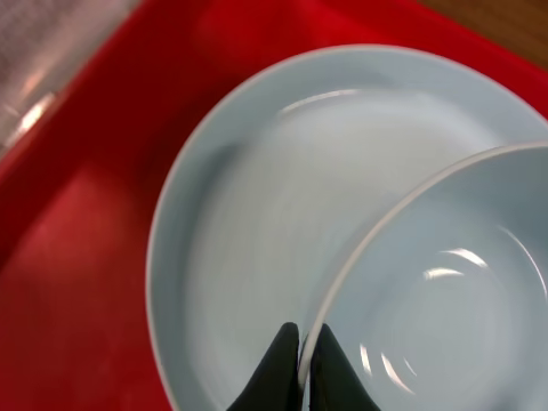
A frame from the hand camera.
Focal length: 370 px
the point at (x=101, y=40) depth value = 5.9 in
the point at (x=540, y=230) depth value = 4.8 in
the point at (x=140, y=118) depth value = 6.2 in
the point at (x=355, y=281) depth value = 5.4 in
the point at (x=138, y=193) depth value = 5.8 in
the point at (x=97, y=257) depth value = 5.4 in
